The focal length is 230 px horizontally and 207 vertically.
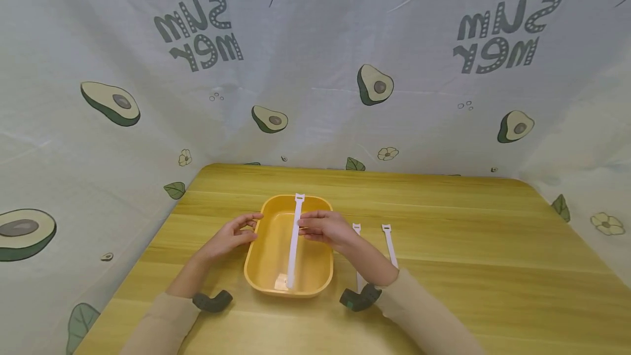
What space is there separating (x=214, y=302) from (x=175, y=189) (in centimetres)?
35.3

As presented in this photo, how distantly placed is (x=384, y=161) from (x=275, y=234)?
0.395 metres

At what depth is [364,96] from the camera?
0.535m

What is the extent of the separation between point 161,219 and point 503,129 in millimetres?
883

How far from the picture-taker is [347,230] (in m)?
0.412

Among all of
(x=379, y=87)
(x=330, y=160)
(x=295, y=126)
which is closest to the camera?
(x=379, y=87)

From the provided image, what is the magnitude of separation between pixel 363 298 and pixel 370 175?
404 mm

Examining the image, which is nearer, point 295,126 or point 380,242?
point 380,242

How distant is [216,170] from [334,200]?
374 mm

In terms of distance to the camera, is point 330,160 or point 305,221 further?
point 330,160

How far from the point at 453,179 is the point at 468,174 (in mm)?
57

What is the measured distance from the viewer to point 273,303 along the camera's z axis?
1.416 feet

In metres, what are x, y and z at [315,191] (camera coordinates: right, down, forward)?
(0.027, 0.043, 0.641)

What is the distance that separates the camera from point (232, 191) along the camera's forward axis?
0.643 meters

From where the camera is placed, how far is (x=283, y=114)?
60.4 cm

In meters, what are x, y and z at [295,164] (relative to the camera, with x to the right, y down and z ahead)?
(-0.033, -0.043, 0.729)

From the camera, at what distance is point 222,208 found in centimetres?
60.7

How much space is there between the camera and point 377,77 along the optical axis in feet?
1.661

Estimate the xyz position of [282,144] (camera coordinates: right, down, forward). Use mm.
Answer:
(-69, -108, 678)

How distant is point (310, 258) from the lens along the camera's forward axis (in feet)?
1.631

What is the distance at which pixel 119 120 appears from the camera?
1.407ft

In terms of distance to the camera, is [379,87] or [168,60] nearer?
[168,60]

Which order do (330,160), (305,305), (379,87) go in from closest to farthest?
(305,305)
(379,87)
(330,160)
